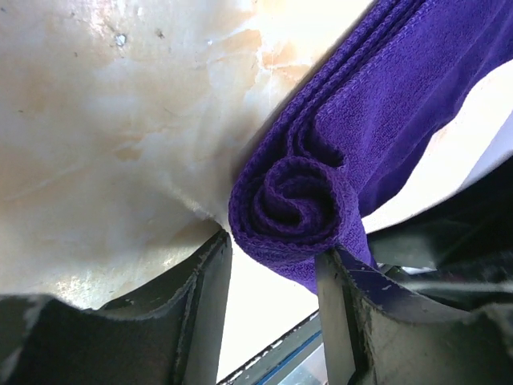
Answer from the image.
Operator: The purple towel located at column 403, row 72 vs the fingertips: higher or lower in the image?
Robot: higher
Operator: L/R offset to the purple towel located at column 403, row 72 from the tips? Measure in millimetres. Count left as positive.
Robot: -60
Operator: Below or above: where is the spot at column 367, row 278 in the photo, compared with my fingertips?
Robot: below
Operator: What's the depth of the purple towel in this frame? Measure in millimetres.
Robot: 157
